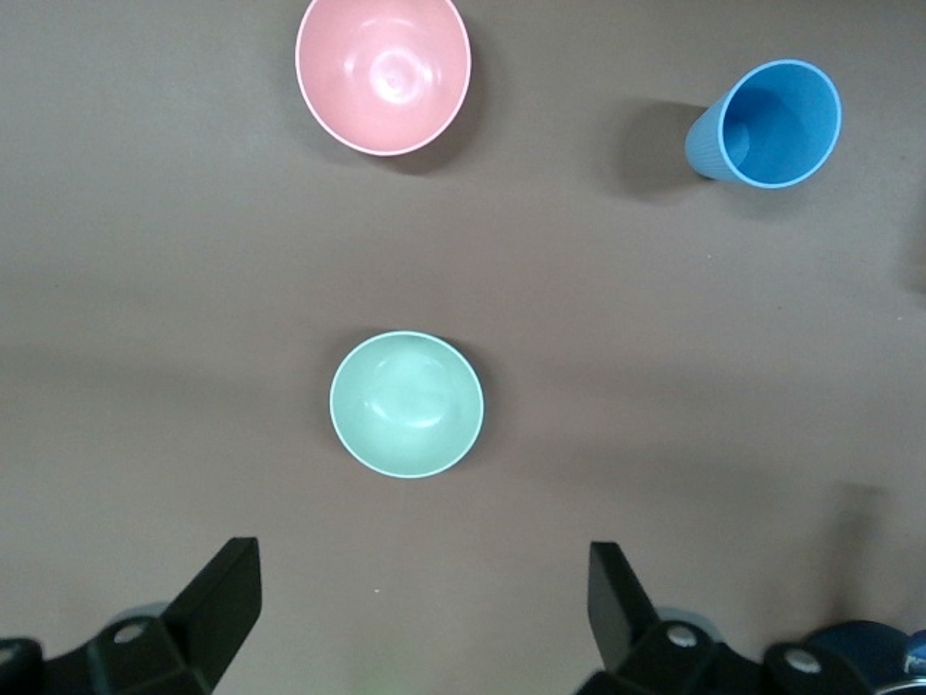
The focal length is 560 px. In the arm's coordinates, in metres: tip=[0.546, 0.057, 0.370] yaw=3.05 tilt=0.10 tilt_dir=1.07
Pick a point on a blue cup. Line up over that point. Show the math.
Blue cup: at (770, 133)
Where the gripper would land: (466, 331)
Offset right in the image ≈ 0.249 m
Offset up in the image ≈ 0.167 m
Image right, in the arm's axes = (cos(yaw), sin(yaw)) = (cos(3.05), sin(3.05)) = (-0.996, 0.091)
Image up, in the arm's axes = (-sin(yaw), cos(yaw)) = (-0.091, -0.996)
Move = offset right * image right + offset up * image up = 0.249 * (-0.996, 0.091) + 0.167 * (-0.091, -0.996) = (-0.263, -0.144) m
New position = tip + move = (0.546, 0.057) + (-0.263, -0.144) = (0.283, -0.087) m
Distance to move = sqrt((-0.263)^2 + (-0.144)^2) = 0.300 m
Lined up to begin with (within 0.02 m)? 0.300 >= 0.02, so no
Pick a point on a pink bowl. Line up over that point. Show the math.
Pink bowl: at (384, 65)
Where the gripper would land: (466, 331)
Offset right in the image ≈ -0.065 m
Offset up in the image ≈ 0.231 m
Image right, in the arm's axes = (cos(yaw), sin(yaw)) = (cos(3.05), sin(3.05)) = (-0.996, 0.091)
Image up, in the arm's axes = (-sin(yaw), cos(yaw)) = (-0.091, -0.996)
Move = offset right * image right + offset up * image up = -0.065 * (-0.996, 0.091) + 0.231 * (-0.091, -0.996) = (0.044, -0.236) m
New position = tip + move = (0.546, 0.057) + (0.044, -0.236) = (0.590, -0.179) m
Distance to move = sqrt(0.044^2 + (-0.236)^2) = 0.240 m
Lined up to begin with (within 0.02 m)? 0.240 >= 0.02, so no
